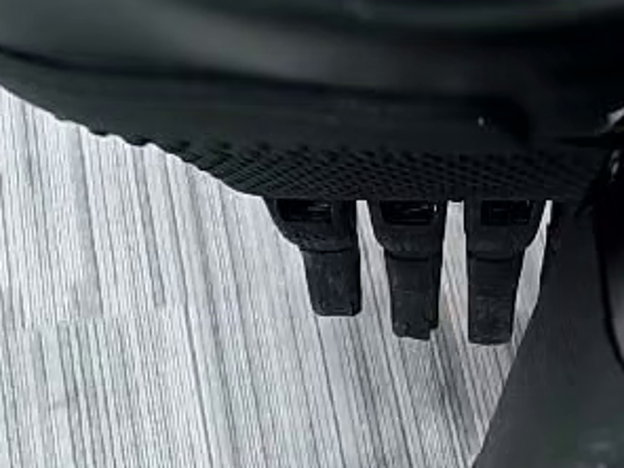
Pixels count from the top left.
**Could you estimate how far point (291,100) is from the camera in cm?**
Close to 6.5 centimeters.

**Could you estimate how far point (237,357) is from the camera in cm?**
Close to 65.2 centimeters.

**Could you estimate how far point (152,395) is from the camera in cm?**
Close to 64.4 centimeters.

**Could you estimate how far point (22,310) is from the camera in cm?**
Close to 68.1 centimeters.

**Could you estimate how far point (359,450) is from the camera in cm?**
Close to 61.2 centimeters.

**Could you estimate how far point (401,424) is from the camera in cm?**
Close to 61.8 centimeters.

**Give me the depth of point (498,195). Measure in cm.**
Close to 8.2 centimeters.

